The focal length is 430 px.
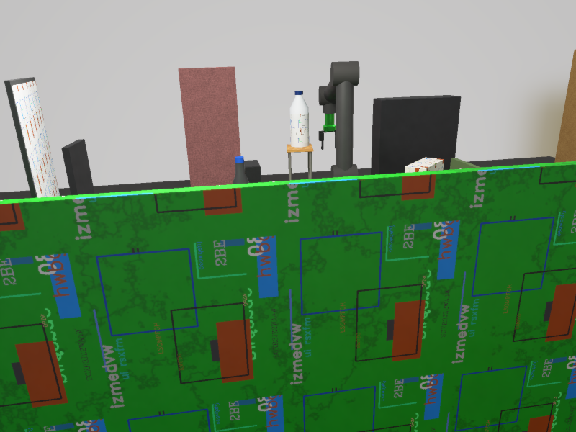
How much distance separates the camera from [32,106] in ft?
3.298

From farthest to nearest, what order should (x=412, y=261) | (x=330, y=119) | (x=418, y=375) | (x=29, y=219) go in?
(x=330, y=119) → (x=418, y=375) → (x=412, y=261) → (x=29, y=219)

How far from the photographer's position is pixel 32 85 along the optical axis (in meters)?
1.104

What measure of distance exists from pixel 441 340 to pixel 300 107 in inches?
39.89

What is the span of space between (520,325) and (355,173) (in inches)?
33.62

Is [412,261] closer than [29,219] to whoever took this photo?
No

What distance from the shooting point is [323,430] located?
77.4 centimetres

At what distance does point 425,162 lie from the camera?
52.74 inches

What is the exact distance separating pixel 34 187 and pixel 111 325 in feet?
1.025

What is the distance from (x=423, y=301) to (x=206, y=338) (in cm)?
35.9

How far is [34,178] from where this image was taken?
2.580ft

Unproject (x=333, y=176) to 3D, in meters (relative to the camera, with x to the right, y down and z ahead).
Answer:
(0.162, -0.139, 1.528)

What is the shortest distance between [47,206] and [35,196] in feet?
0.794

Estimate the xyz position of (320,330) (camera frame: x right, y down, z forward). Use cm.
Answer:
(5.4, 18.8, 70.4)

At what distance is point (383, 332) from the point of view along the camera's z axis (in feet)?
2.375

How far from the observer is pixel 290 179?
1569 millimetres

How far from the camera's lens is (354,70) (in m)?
1.425

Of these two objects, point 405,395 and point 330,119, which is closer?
point 405,395

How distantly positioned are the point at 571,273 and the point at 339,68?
37.54 inches

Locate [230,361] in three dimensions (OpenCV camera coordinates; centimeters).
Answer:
(-9.3, 23.4, 69.7)

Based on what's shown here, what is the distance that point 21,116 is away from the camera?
77.9cm

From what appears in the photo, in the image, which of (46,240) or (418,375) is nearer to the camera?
(46,240)

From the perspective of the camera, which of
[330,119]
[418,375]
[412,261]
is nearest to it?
[412,261]
